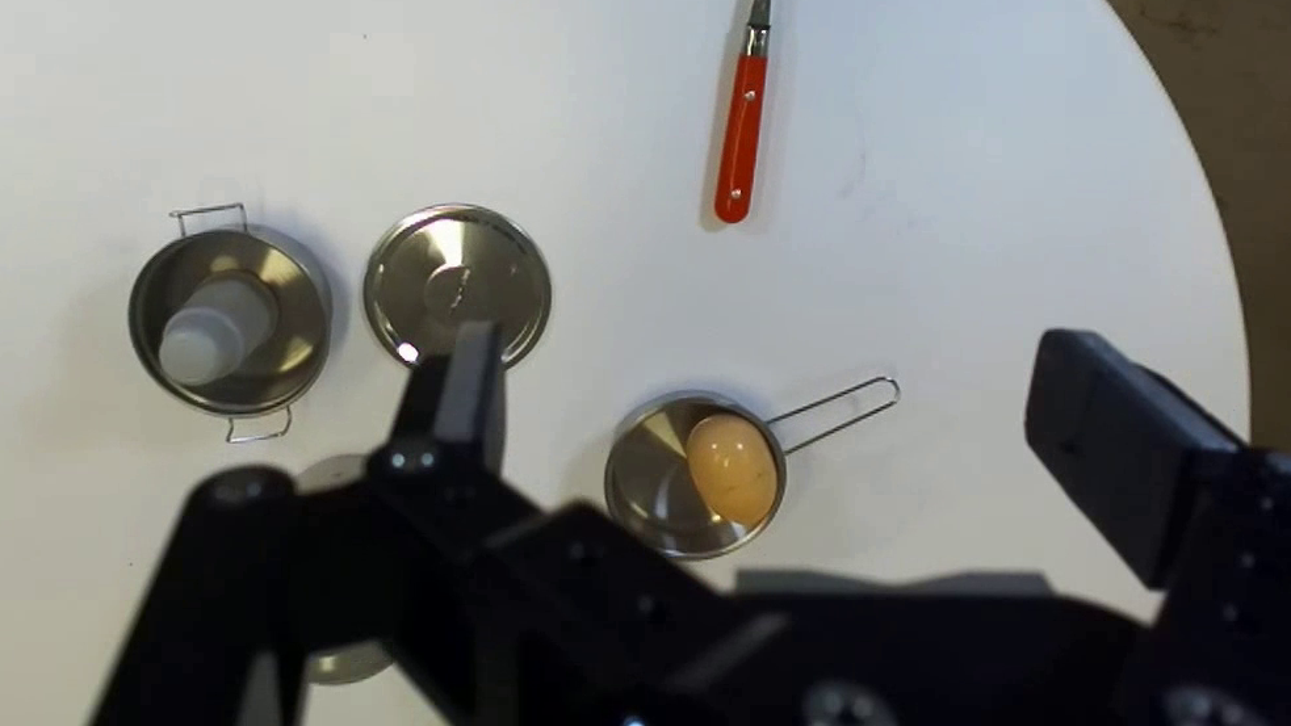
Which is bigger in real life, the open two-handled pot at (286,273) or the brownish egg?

the open two-handled pot

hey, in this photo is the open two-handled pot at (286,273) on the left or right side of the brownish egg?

left

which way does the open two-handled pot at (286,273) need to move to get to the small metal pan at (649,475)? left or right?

right

